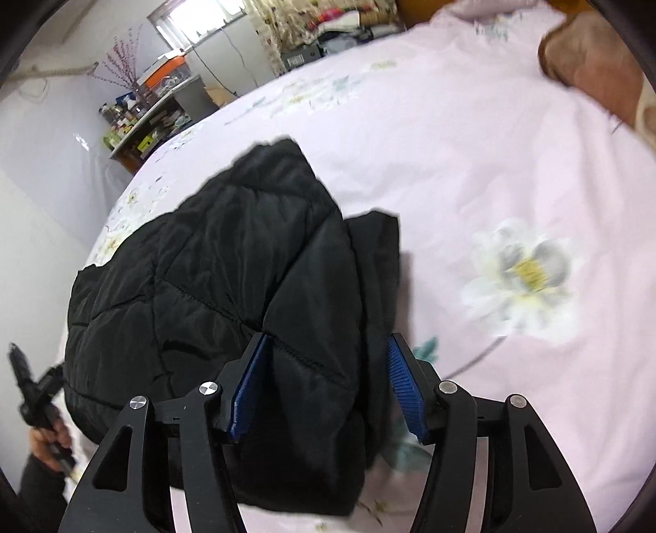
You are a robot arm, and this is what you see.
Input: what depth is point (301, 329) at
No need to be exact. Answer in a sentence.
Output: I'd say 11cm.
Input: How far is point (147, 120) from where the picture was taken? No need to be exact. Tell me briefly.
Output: Approximately 115cm.
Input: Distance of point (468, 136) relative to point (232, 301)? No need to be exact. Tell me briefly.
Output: Approximately 28cm.
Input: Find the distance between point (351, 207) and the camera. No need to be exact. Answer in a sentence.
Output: It's roughly 23cm from the lens.
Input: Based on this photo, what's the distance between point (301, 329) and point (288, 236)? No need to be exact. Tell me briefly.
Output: Close to 5cm.
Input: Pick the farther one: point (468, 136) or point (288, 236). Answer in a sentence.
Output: Point (468, 136) is the farther one.
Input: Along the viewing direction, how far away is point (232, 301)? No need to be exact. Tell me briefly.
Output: Roughly 14cm from the viewpoint.
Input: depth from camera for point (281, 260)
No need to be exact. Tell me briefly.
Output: 13cm or so.
